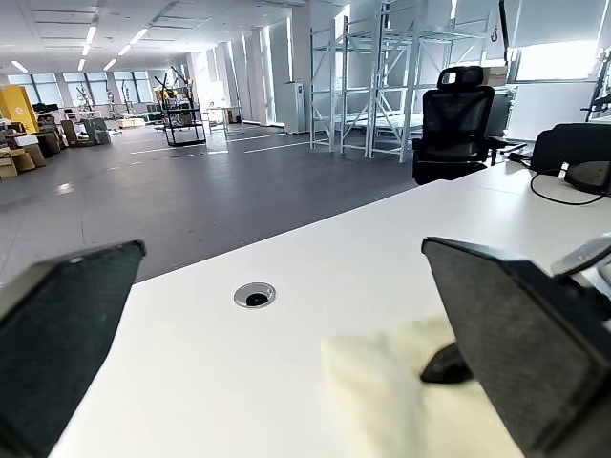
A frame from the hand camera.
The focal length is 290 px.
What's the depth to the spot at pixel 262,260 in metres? About 0.523 meters.
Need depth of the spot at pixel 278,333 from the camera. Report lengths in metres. About 0.358 meters.
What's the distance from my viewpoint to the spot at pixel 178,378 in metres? About 0.303 meters.
